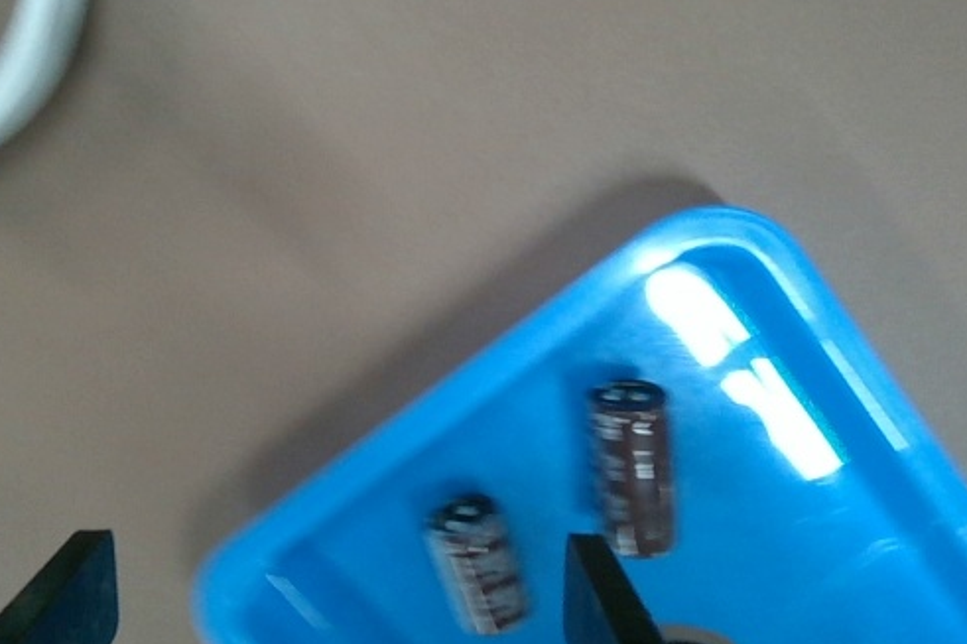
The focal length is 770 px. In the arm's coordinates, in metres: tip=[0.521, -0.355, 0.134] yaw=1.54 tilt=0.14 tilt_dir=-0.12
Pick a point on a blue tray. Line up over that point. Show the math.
Blue tray: pixel (839, 552)
Where the gripper would land: (366, 366)
Error right in the image ≈ 0.195 m
Error up in the image ≈ -0.083 m
Image right, in the arm's axes = (cos(yaw), sin(yaw)) = (cos(1.54), sin(1.54)) = (0.031, 1.000)
Image up, in the arm's axes = (-sin(yaw), cos(yaw)) = (-1.000, 0.031)
Move = error right * image right + error up * image up = 0.195 * (0.031, 1.000) + (-0.083) * (-1.000, 0.031) = (0.089, 0.192) m
New position = tip + move = (0.521, -0.355) + (0.089, 0.192) = (0.610, -0.163) m
Length of the move = sqrt(0.089^2 + 0.192^2) = 0.212 m
Lined up before the move (within 0.02 m)? 0.212 >= 0.02, so no
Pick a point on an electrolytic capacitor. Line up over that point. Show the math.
Electrolytic capacitor: pixel (629, 406)
Where the gripper would land: (366, 366)
Error right in the image ≈ 0.096 m
Error up in the image ≈ -0.008 m
Image right, in the arm's axes = (cos(yaw), sin(yaw)) = (cos(1.54), sin(1.54)) = (0.031, 1.000)
Image up, in the arm's axes = (-sin(yaw), cos(yaw)) = (-1.000, 0.031)
Move = error right * image right + error up * image up = 0.096 * (0.031, 1.000) + (-0.008) * (-1.000, 0.031) = (0.011, 0.096) m
New position = tip + move = (0.521, -0.355) + (0.011, 0.096) = (0.532, -0.259) m
Length of the move = sqrt(0.011^2 + 0.096^2) = 0.097 m
Lined up before the move (within 0.02 m)? 0.097 >= 0.02, so no
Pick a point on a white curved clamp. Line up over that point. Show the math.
White curved clamp: pixel (20, 75)
Where the gripper would land: (366, 366)
Error right in the image ≈ -0.111 m
Error up in the image ≈ 0.111 m
Image right, in the arm's axes = (cos(yaw), sin(yaw)) = (cos(1.54), sin(1.54)) = (0.031, 1.000)
Image up, in the arm's axes = (-sin(yaw), cos(yaw)) = (-1.000, 0.031)
Move = error right * image right + error up * image up = -0.111 * (0.031, 1.000) + 0.111 * (-1.000, 0.031) = (-0.114, -0.108) m
New position = tip + move = (0.521, -0.355) + (-0.114, -0.108) = (0.407, -0.463) m
Length of the move = sqrt((-0.114)^2 + (-0.108)^2) = 0.157 m
Lined up before the move (within 0.02 m)? 0.157 >= 0.02, so no
